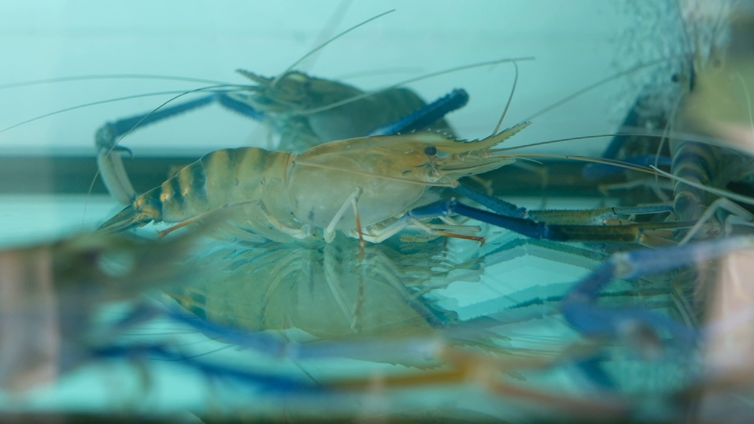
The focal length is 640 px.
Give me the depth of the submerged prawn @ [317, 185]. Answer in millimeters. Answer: 282 millimeters
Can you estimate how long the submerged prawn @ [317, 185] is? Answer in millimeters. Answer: 185 millimeters
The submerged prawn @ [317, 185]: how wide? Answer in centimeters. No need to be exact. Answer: 4 centimeters
